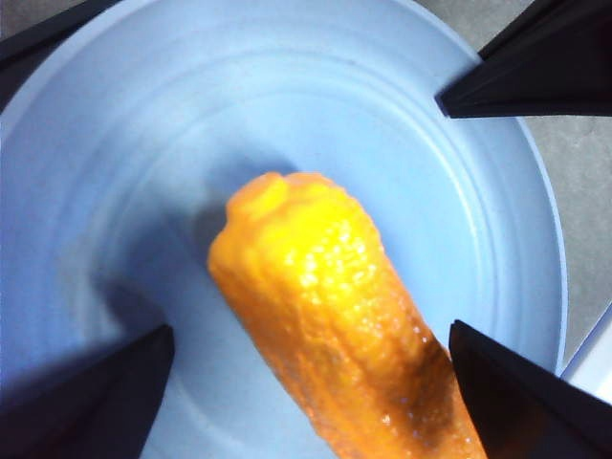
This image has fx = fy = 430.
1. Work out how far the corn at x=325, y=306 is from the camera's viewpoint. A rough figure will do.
4in
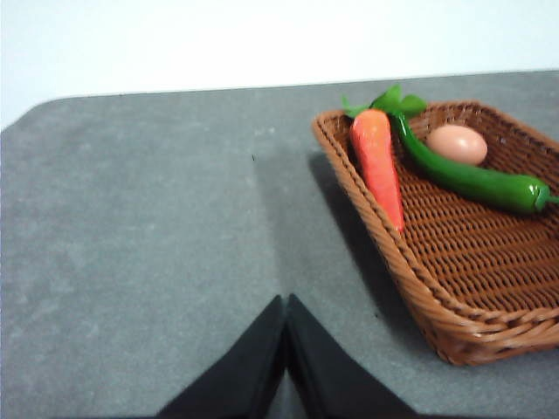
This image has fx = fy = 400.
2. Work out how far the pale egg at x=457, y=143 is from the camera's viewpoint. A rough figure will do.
16in
